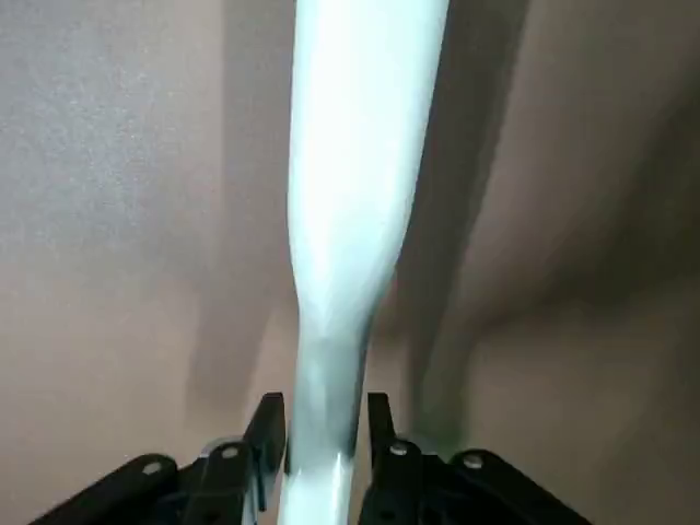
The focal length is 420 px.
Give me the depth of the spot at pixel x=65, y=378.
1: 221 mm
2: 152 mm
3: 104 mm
1
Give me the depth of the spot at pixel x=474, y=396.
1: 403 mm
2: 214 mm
2
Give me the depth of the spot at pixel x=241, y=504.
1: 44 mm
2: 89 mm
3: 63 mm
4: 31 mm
2
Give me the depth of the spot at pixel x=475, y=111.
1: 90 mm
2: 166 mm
2
